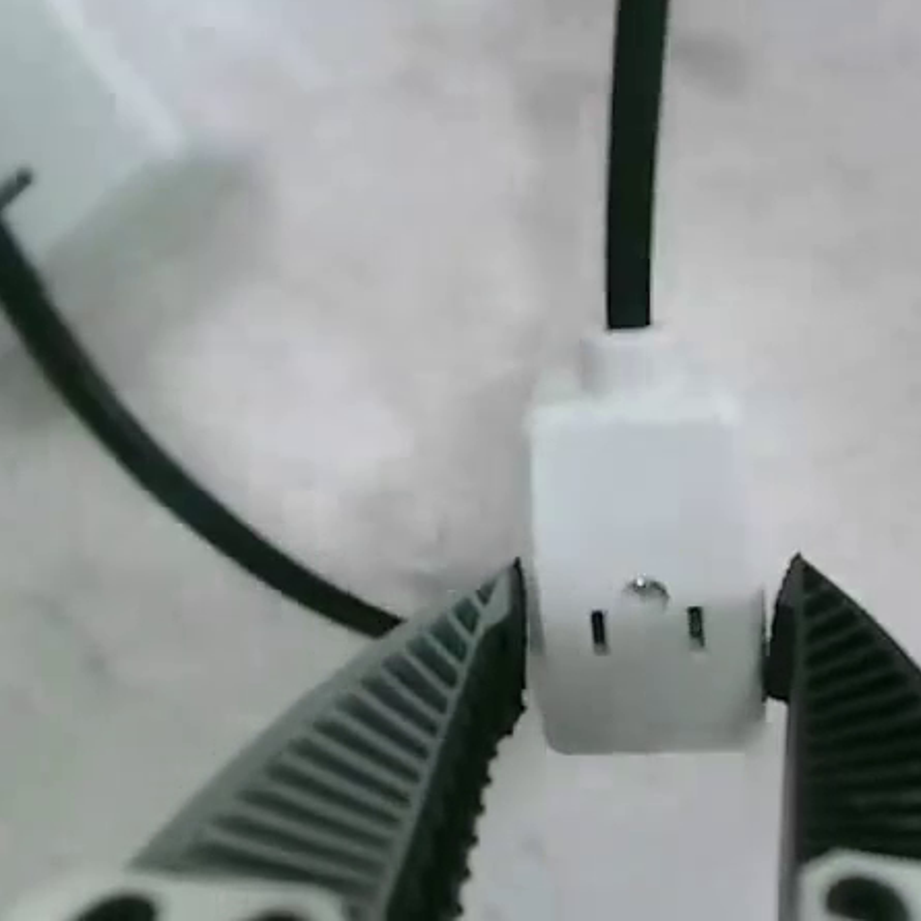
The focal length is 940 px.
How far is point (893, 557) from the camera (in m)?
0.12
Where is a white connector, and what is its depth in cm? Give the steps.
Pixel: (646, 595)
Edges: (532, 541), (748, 541)
Size in pixels = 748 - 532 = 216 px
Real size ≈ 2.4 cm
Depth = focal length · real size / size in pixels = 940 · 2.4 / 216 = 10.4 cm
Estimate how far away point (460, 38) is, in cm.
9.6
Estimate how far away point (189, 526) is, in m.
0.12
